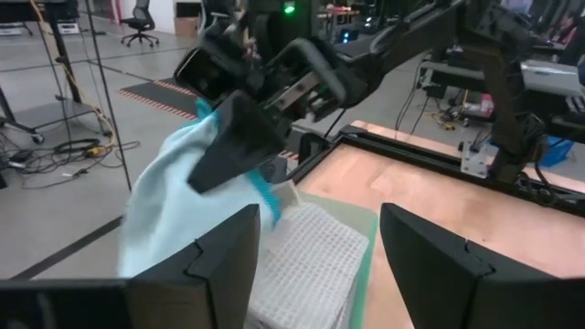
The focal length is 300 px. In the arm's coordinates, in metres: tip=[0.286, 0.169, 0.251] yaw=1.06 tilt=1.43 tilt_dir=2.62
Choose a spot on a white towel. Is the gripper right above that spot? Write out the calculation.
White towel: pixel (306, 265)
Where the gripper would land: below the picture
Offset right in the picture ≈ 0.013 m
Offset up in the picture ≈ 0.130 m
Picture right, in the arm's axes = (cos(yaw), sin(yaw)) = (cos(1.06), sin(1.06)) = (0.489, 0.872)
Picture up, in the arm's axes = (-sin(yaw), cos(yaw)) = (-0.872, 0.489)
Move = offset right · picture right + offset up · picture up = 0.013 · (0.489, 0.872) + 0.130 · (-0.872, 0.489) = (-0.107, 0.075) m
Target = tip + move = (0.286, 0.169) + (-0.107, 0.075) = (0.179, 0.244) m
Distance to move = √((-0.107)² + 0.075²) = 0.131 m
Lined up (within 0.02 m)? 0.131 ≥ 0.02, so no
